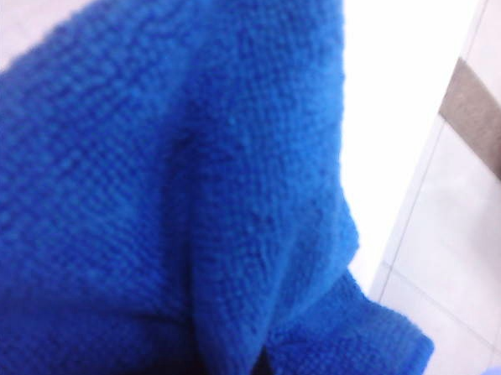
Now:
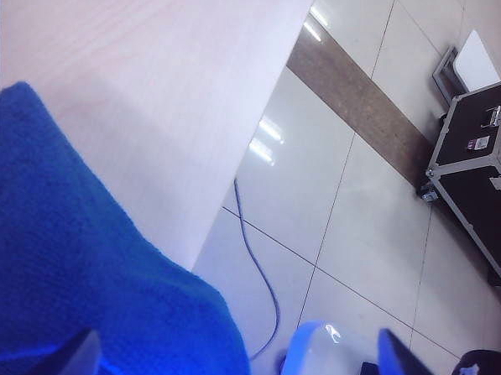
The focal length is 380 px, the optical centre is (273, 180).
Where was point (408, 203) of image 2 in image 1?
[498, 206]
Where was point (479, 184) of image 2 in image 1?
out of view
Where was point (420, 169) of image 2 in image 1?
out of view
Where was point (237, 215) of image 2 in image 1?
hidden
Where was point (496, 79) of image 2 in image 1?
out of view
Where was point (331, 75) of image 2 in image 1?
hidden
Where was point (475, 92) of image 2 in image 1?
out of view
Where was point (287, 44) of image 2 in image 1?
out of view
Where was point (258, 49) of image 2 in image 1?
out of view
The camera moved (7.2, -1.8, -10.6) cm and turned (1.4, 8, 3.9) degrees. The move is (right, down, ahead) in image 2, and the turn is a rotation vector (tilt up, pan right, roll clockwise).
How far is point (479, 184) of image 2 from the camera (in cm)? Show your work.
Same point in image 1: out of view, so can't triangulate
Estimated depth ≈ 169.0 cm
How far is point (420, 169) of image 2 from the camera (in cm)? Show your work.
Same point in image 1: out of view, so can't triangulate
Estimated depth ≈ 193.5 cm
